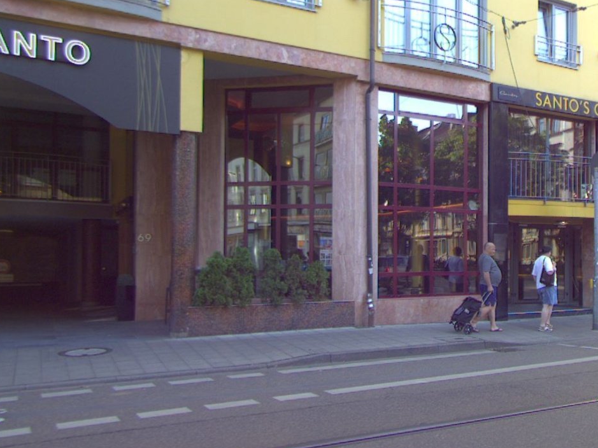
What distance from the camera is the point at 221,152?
1429cm

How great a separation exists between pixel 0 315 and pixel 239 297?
5.93m

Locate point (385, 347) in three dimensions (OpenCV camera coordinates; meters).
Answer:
(1.41, 1.95, 10.12)

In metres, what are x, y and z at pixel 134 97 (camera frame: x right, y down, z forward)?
(-2.68, -2.05, 11.41)

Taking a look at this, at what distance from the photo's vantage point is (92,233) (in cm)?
1811

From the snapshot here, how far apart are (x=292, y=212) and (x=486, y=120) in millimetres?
8362

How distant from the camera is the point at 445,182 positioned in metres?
13.8

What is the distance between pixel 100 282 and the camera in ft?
58.9

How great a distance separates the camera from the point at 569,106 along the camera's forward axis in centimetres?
1485

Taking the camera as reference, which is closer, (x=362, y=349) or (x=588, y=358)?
(x=588, y=358)

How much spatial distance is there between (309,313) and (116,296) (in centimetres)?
477

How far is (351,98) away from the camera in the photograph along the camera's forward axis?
1293cm

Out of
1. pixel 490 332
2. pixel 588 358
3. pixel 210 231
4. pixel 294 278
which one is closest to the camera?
pixel 588 358

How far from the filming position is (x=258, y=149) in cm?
1969

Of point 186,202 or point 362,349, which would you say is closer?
point 362,349

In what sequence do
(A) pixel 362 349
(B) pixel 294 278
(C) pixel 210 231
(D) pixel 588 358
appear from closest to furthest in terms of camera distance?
(D) pixel 588 358, (A) pixel 362 349, (B) pixel 294 278, (C) pixel 210 231

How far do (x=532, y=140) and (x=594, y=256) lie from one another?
3.50 meters

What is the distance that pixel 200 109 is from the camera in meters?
14.1

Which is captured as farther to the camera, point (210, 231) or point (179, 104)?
point (210, 231)

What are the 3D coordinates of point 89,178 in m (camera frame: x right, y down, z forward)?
(-5.29, -1.13, 17.77)

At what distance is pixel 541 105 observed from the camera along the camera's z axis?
48.5 ft

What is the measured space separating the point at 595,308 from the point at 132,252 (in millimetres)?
11258

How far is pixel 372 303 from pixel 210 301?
3.28 meters
